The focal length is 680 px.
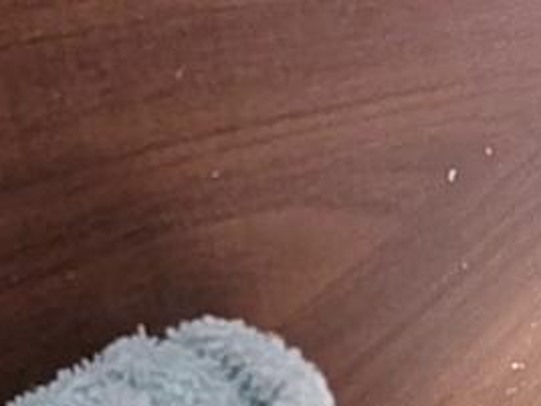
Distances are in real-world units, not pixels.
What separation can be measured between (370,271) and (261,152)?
0.142 feet

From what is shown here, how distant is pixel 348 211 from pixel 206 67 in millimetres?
48

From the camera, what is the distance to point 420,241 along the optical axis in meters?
0.172

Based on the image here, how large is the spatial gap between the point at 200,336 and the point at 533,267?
0.528 feet

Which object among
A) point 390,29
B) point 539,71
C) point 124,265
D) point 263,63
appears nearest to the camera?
point 124,265

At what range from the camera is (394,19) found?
0.164 metres

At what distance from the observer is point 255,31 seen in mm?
133

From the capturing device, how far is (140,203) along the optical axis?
11.6 cm

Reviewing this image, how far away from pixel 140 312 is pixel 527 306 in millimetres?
150

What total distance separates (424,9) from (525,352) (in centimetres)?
11.9

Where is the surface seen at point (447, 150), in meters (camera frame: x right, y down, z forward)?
(0.047, -0.015, 0.179)

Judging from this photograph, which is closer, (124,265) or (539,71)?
(124,265)

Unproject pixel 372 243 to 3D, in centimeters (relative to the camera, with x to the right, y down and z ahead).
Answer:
(2.4, 0.9, 15.8)

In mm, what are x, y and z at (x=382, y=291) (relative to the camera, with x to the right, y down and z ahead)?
(27, 21, 162)

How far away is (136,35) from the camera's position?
0.115 m

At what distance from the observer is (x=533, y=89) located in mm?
216

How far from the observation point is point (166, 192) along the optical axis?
0.392 feet

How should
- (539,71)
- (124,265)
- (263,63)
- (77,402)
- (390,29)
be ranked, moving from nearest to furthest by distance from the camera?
(77,402) → (124,265) → (263,63) → (390,29) → (539,71)

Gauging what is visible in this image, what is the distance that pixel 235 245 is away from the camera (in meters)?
0.130

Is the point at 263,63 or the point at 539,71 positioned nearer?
the point at 263,63

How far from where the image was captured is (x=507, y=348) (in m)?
0.208

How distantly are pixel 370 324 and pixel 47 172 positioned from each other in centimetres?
8.7
